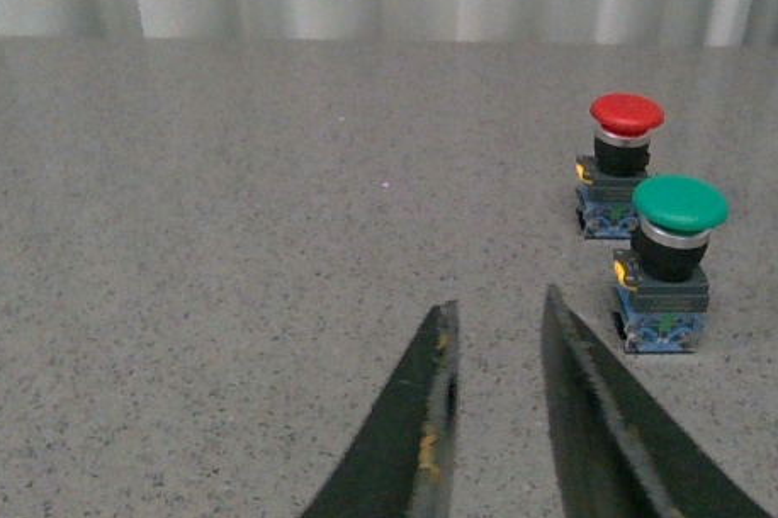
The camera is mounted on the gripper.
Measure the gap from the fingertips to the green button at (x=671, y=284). 0.212 m
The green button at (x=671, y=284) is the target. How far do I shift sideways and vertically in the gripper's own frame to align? right by 0.096 m; down by 0.116 m
